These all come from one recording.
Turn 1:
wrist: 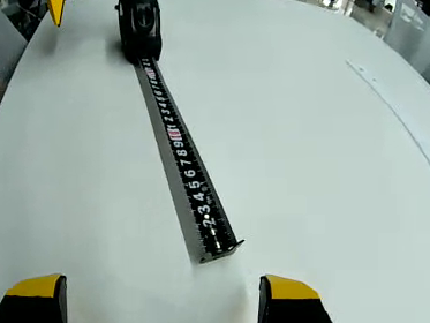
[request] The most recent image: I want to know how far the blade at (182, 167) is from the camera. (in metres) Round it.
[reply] 0.17 metres
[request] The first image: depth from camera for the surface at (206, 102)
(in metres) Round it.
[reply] 0.24 metres
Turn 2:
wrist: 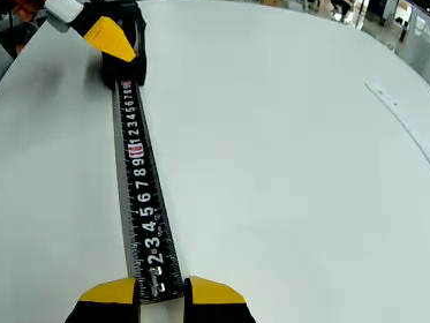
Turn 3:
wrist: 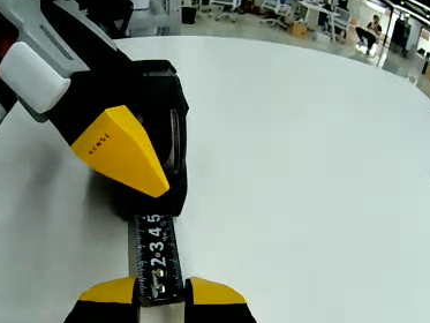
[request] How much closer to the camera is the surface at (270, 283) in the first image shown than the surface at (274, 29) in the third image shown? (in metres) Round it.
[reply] 3.81 metres
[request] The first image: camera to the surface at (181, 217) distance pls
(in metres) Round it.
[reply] 0.16 metres
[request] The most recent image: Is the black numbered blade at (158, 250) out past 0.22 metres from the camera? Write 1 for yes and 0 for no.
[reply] 0
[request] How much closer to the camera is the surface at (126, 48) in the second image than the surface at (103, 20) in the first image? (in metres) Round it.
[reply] 0.15 metres
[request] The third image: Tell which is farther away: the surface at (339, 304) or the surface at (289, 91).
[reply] the surface at (289, 91)
